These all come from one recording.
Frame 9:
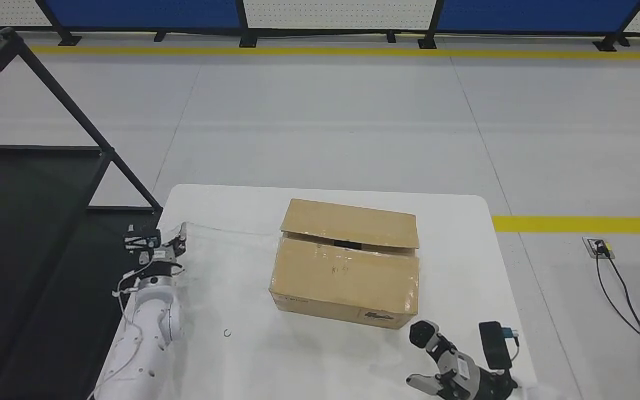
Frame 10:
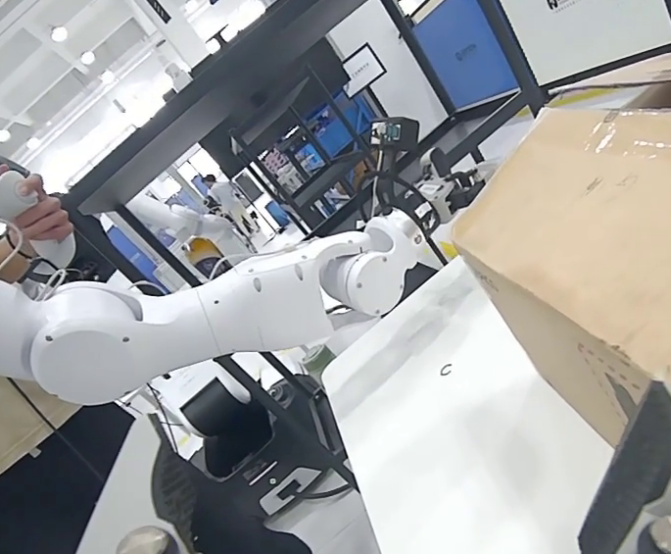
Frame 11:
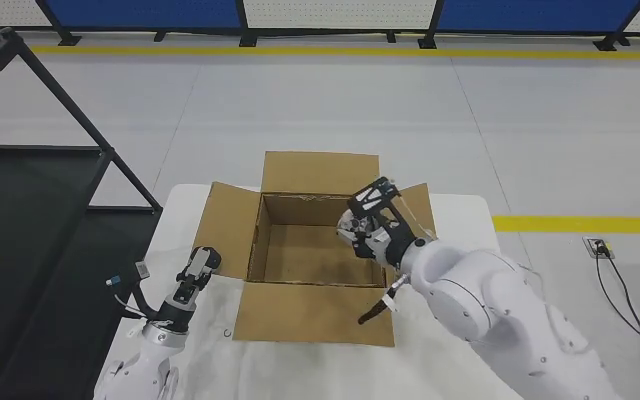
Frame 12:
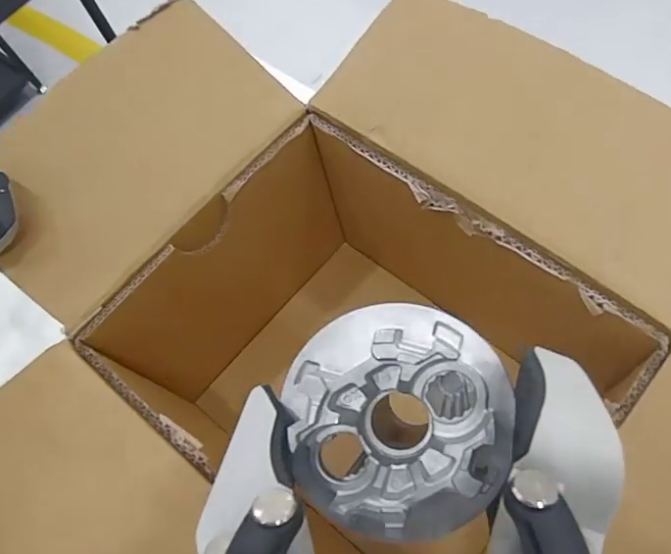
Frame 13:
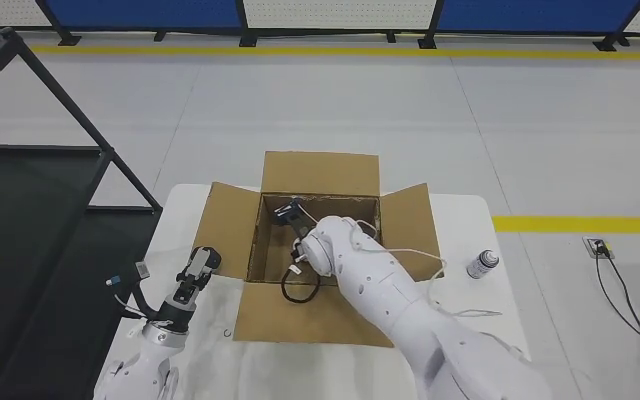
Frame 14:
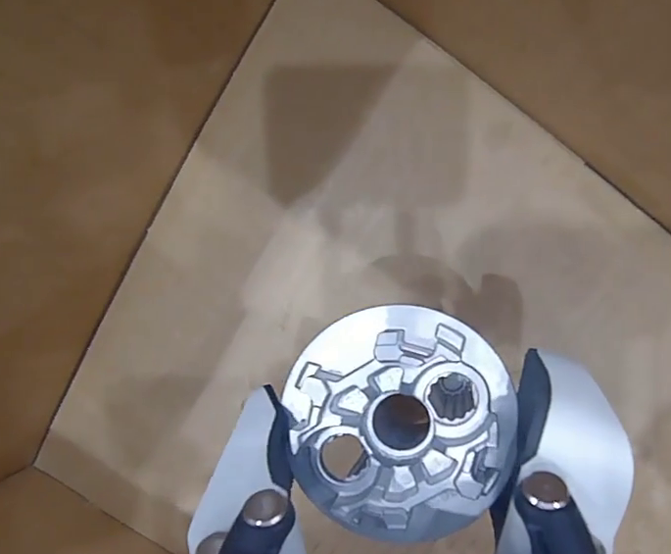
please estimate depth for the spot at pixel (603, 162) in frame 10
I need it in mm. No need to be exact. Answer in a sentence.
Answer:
The spot at pixel (603, 162) in frame 10 is at a depth of 251mm.
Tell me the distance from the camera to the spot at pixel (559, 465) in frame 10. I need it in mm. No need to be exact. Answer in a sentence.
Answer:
The photo places the spot at pixel (559, 465) in frame 10 at a depth of 316mm.
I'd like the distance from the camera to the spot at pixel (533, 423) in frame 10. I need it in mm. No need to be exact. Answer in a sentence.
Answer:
The camera is separated from the spot at pixel (533, 423) in frame 10 by 368mm.
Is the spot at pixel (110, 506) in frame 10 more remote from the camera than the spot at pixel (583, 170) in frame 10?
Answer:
Nope.
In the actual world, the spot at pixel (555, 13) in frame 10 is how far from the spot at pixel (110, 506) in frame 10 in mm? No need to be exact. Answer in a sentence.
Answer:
In the real scene, the spot at pixel (555, 13) in frame 10 and the spot at pixel (110, 506) in frame 10 are separated by 3841mm, point to point.
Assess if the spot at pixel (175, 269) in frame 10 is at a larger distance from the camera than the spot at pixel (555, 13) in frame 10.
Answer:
Nope.
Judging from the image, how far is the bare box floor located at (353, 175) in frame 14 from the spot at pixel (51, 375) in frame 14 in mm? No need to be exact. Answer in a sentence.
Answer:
The actual distance between the bare box floor located at (353, 175) in frame 14 and the spot at pixel (51, 375) in frame 14 is close to 131mm.
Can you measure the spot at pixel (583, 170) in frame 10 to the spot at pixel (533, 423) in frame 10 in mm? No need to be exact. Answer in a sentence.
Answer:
The estimated distance from the spot at pixel (533, 423) in frame 10 to the spot at pixel (583, 170) in frame 10 is 216mm.
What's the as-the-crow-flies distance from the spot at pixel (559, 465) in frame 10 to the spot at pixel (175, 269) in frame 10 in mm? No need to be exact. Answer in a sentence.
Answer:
The straight-line distance between the spot at pixel (559, 465) in frame 10 and the spot at pixel (175, 269) in frame 10 is 850mm.
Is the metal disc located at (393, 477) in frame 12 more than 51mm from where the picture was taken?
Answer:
Yep.
